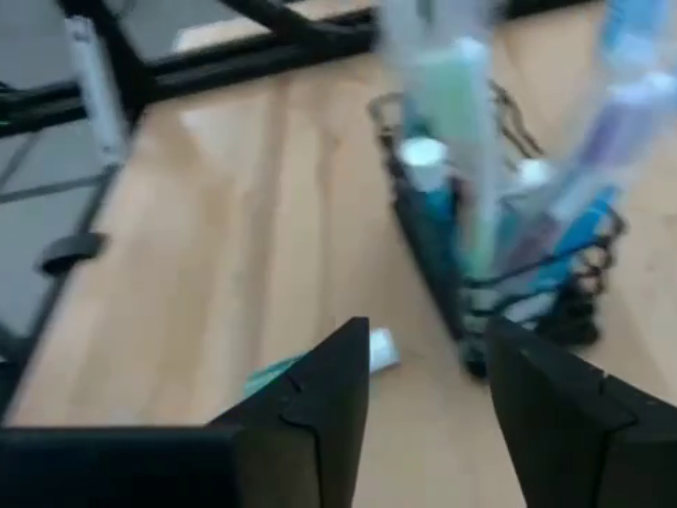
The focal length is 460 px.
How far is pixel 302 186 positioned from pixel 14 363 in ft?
0.853

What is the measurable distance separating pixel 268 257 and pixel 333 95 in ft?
0.705

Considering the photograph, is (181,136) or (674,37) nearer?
(674,37)

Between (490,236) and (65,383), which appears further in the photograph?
(65,383)

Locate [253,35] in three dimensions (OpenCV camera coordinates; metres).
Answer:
(-0.102, -0.266, 0.564)

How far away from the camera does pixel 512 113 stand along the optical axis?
383 mm

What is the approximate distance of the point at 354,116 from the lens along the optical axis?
45.1cm

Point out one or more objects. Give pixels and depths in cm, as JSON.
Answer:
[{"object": "basket", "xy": [508, 254], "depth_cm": 19.0}]

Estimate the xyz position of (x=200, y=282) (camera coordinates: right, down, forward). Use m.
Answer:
(-0.107, 0.023, 0.369)

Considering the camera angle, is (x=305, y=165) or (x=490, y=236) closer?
(x=490, y=236)

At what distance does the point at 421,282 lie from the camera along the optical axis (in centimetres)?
31.1

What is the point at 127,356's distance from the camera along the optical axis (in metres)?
0.343

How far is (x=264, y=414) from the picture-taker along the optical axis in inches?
2.42

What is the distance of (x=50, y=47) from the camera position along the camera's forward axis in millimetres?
3082

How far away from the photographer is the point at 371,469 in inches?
9.70

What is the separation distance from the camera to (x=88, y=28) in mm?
499

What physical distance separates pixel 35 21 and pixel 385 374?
423.2 centimetres

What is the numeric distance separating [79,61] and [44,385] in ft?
1.125
